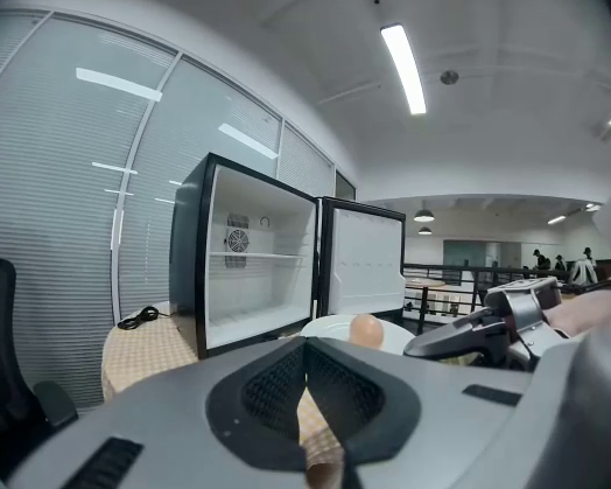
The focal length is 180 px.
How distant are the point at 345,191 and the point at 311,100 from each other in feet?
4.78

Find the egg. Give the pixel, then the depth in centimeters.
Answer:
[365, 329], 19.5 centimeters

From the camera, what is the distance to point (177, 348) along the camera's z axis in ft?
1.18

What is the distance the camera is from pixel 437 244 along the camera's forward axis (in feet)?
13.44

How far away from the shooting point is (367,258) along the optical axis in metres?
0.67

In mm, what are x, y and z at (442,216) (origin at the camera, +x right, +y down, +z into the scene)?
(3627, -772, 4017)

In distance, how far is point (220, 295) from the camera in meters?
0.56

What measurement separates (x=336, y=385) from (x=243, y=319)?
0.50m

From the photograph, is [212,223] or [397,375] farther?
[212,223]

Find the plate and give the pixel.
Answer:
(330, 327)

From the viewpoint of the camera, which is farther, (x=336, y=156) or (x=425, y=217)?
(x=425, y=217)

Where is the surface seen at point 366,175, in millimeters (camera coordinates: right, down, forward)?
(1154, -1304, 3142)

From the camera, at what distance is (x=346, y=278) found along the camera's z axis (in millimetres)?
628

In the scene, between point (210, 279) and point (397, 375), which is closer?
point (397, 375)

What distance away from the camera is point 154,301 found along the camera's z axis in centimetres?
76.7

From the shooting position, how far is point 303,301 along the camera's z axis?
629mm

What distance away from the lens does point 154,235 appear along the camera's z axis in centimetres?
78.7

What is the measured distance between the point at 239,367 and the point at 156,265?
1.08m

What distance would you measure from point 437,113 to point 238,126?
306.6 cm
